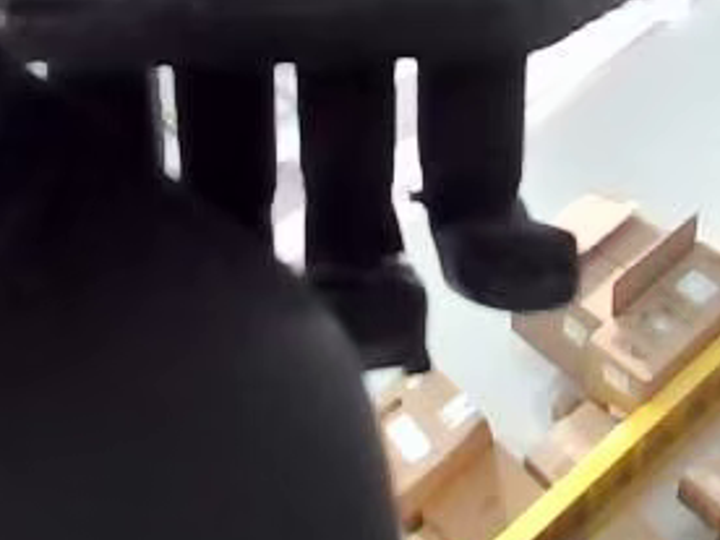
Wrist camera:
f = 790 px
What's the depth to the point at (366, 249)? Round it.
0.13 m
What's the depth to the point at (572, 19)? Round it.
0.07 m
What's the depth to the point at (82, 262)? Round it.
0.06 m
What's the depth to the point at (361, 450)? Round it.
0.07 m
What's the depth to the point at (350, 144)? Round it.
0.13 m
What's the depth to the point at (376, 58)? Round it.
0.08 m
